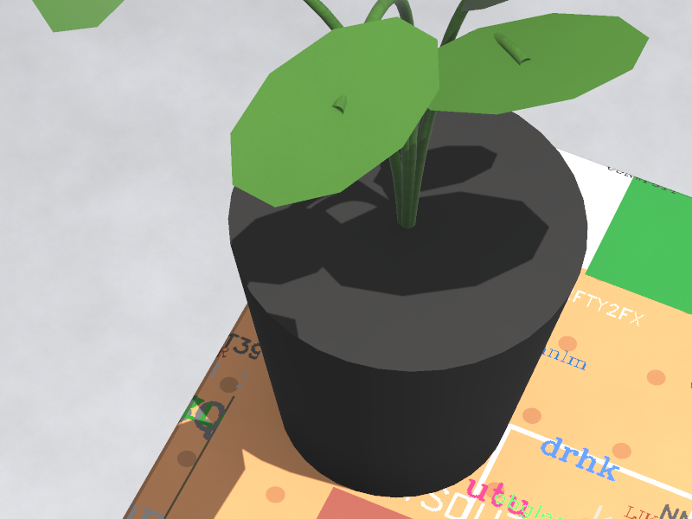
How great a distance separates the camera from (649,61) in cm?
214.2

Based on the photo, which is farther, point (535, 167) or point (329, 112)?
point (535, 167)

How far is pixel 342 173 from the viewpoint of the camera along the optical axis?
83.8 centimetres

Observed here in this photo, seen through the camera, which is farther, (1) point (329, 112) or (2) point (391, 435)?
(2) point (391, 435)

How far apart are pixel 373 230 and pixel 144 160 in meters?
1.005

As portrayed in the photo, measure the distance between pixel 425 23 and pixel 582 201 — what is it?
107.2 cm

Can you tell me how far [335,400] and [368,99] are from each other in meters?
0.263

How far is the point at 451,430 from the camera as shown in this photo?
3.625 ft

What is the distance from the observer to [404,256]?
1079 millimetres

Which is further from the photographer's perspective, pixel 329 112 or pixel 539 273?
pixel 539 273

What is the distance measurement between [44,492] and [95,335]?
12.6 cm

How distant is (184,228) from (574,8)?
34.4cm

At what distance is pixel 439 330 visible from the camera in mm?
1060

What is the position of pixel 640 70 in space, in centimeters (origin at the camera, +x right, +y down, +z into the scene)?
(21.1, -13.5, 213.8)

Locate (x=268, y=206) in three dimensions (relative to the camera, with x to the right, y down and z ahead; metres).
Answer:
(-0.028, -0.019, 1.090)

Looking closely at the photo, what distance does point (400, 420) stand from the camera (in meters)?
1.090

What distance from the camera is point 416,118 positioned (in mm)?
850

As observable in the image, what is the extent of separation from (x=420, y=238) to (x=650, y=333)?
15.9cm

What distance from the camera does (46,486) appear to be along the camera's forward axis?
1.921 m

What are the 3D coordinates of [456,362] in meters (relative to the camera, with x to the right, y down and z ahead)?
(0.039, 0.036, 1.053)

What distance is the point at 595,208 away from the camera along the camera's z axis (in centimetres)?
124.2
